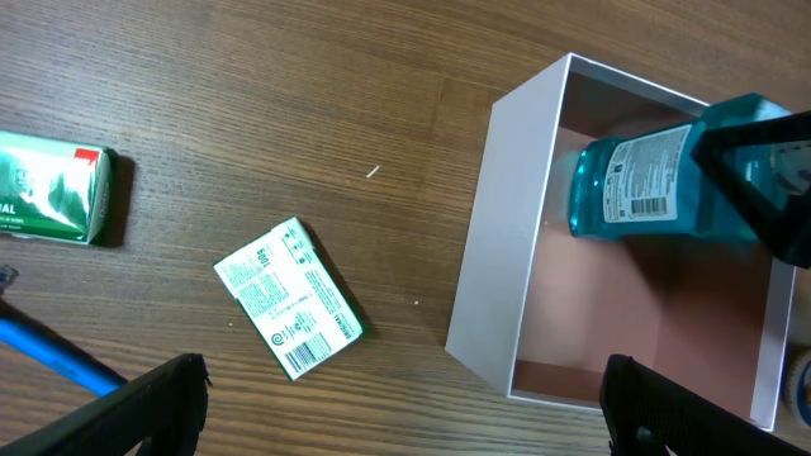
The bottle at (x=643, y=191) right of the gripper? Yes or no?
yes

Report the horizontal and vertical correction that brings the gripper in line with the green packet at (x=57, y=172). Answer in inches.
Slide 7.4 inches to the left and 0.1 inches up.

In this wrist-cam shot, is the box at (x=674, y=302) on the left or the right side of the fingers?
I'm going with right.

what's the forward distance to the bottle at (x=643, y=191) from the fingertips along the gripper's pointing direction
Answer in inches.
Approx. 6.5 inches.

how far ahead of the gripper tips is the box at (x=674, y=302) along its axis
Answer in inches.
Around 8.2 inches forward.

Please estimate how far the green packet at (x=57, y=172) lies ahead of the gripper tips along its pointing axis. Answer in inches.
5.5 inches along the approach axis.

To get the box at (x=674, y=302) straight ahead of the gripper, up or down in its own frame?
To aim directly at the box at (x=674, y=302), the end effector must shift, in its own frame, down.

